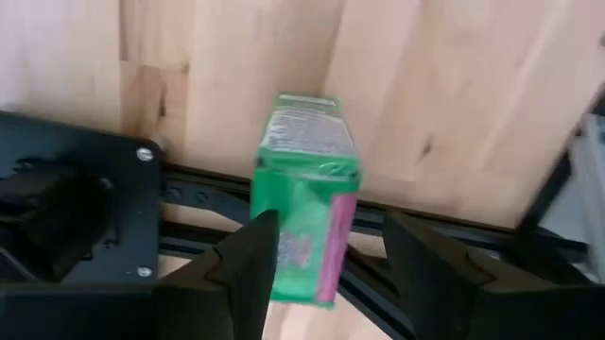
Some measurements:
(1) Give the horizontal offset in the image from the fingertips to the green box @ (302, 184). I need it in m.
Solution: It's 0.011 m left.
